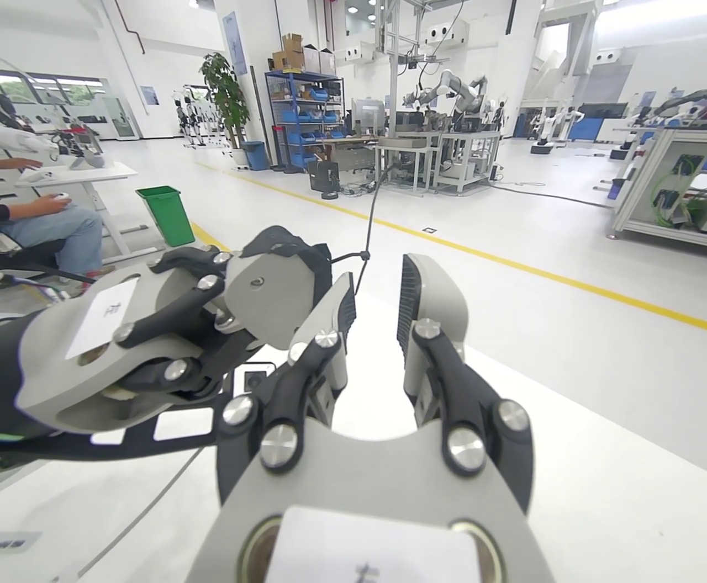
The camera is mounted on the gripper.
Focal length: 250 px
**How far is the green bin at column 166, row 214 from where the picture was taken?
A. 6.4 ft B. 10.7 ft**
A.

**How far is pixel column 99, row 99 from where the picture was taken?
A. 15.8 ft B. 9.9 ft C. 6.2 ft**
A.

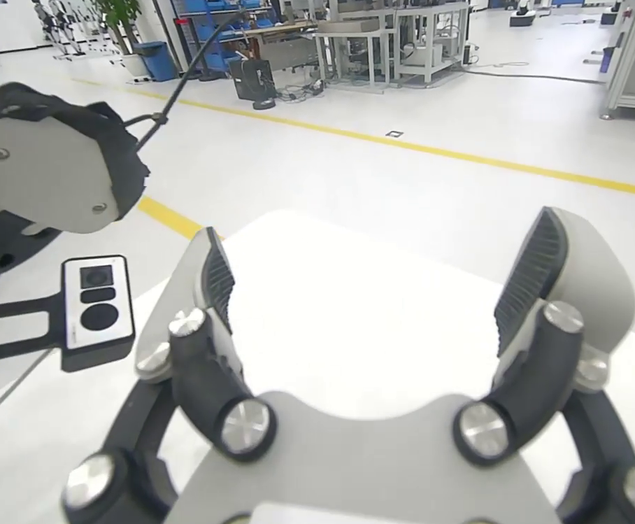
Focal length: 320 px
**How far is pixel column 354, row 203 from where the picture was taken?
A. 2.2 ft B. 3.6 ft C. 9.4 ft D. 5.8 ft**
D.

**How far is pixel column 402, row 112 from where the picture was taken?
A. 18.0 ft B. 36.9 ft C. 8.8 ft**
C.

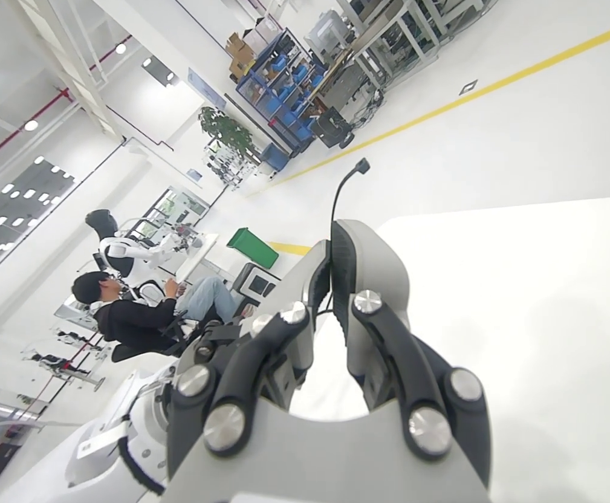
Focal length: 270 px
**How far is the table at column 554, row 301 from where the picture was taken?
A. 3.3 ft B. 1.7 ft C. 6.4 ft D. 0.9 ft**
D.

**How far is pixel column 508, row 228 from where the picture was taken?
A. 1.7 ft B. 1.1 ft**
B.

